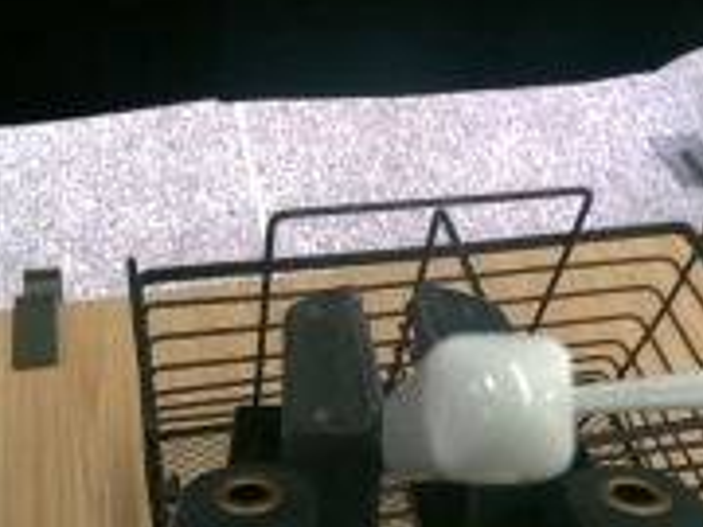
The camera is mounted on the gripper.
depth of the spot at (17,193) About 53.5in from the camera.
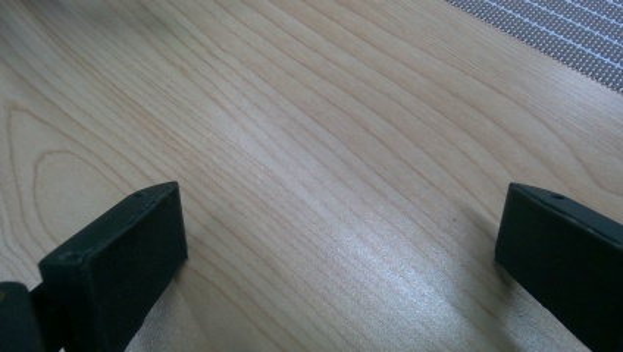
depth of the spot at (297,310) About 3.5in from the camera.
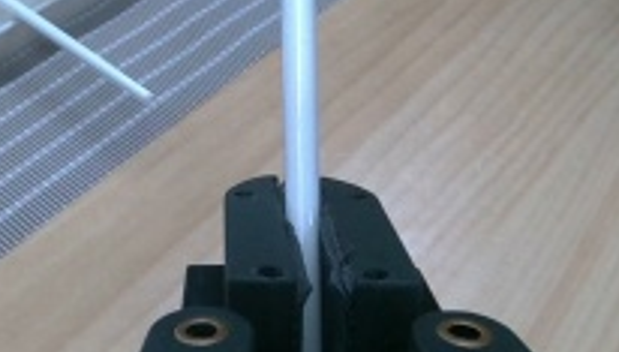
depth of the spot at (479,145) About 9.5in from the camera.
